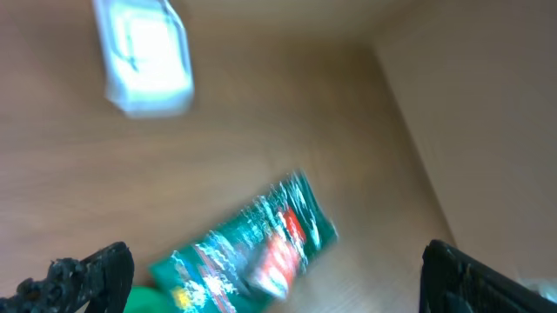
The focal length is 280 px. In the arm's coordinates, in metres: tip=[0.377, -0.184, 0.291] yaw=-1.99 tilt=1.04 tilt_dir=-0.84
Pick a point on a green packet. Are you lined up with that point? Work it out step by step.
Green packet: pixel (218, 276)
Going straight down, the gripper lands at: (125, 281)
Error right in the picture: about 0.107 m
Error up in the picture: about 0.008 m
Picture right, in the arm's axes = (cos(yaw), sin(yaw)) = (cos(-1.99), sin(-1.99)) = (-0.407, -0.913)
Picture up, in the arm's axes = (-sin(yaw), cos(yaw)) = (0.913, -0.407)
Move = error right * picture right + error up * picture up = 0.107 * (-0.407, -0.913) + 0.008 * (0.913, -0.407) = (-0.036, -0.101) m
Goal = tip + move = (0.377, -0.184) + (-0.036, -0.101) = (0.341, -0.285) m
Length of the move = sqrt((-0.036)^2 + (-0.101)^2) = 0.107 m
Lined up (within 0.02 m)? 0.107 >= 0.02, so no
